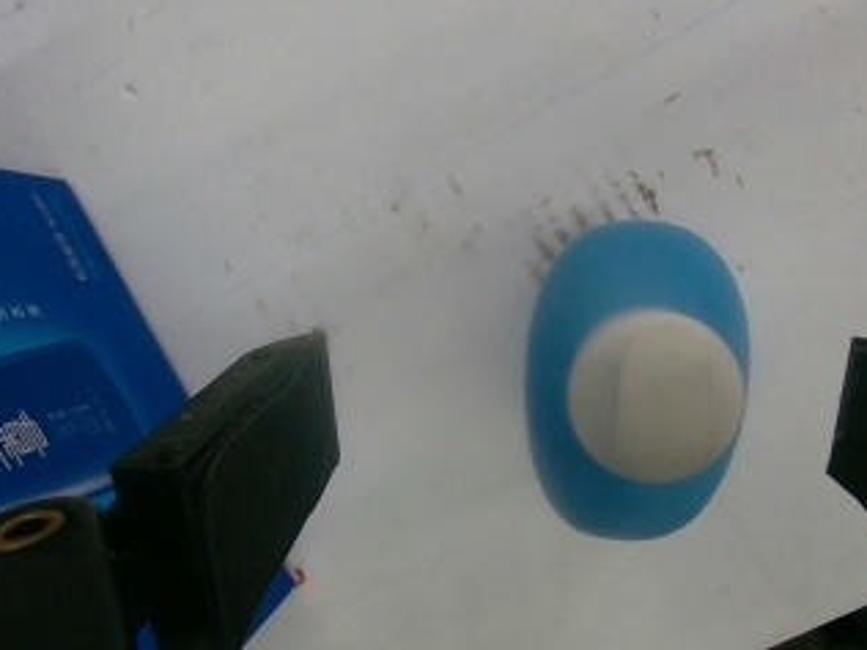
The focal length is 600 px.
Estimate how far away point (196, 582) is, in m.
0.063
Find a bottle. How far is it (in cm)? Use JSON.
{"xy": [632, 281], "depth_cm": 12.8}
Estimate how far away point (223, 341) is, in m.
0.311
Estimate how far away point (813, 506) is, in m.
0.300
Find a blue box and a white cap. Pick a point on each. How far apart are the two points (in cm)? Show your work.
Blue box: at (37, 390), depth ≈ 23.3 cm
White cap: at (654, 396), depth ≈ 10.2 cm
Gap in the image plane ≈ 21.5 cm
Depth gap = 23.3 - 10.2 = 13.1 cm
Distance = √(gap in the image plane² + depth gap²) = √(21.5² + 13.1²) = 25.2 cm
